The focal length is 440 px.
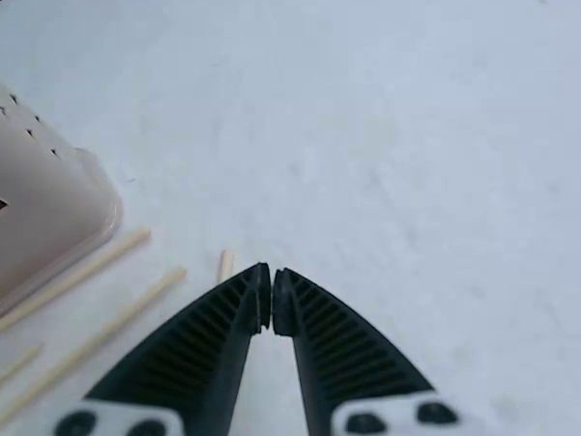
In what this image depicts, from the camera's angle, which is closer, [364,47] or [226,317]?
[226,317]

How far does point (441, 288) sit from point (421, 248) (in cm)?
2.1

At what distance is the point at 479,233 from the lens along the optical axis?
21.2 cm

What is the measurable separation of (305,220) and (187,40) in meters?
0.169

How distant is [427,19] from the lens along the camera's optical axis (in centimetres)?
27.2

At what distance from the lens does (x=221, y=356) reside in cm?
9.7

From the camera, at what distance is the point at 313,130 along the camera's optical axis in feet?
0.838

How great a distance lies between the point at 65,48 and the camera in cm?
33.5

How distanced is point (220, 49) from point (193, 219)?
126 millimetres

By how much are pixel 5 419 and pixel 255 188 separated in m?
0.175

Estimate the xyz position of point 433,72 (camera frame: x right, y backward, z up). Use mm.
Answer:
(82, -255, 84)

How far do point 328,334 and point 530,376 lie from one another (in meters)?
0.125

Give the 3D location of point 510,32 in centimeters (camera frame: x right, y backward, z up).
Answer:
(12.7, -25.6, 10.7)

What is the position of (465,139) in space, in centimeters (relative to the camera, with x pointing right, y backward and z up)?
(9.2, -23.3, 4.1)

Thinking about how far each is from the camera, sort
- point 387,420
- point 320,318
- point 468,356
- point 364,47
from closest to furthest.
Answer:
point 387,420 → point 320,318 → point 468,356 → point 364,47

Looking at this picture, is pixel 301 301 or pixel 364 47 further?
pixel 364 47

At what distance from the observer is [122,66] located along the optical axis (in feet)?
1.023

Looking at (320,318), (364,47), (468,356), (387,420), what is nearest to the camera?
(387,420)

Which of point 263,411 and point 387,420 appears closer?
point 387,420

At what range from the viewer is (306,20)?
29.2 centimetres

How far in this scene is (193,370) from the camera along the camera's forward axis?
9.1 cm

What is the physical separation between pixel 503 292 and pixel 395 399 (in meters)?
0.140

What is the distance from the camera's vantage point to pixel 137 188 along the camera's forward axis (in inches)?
10.40
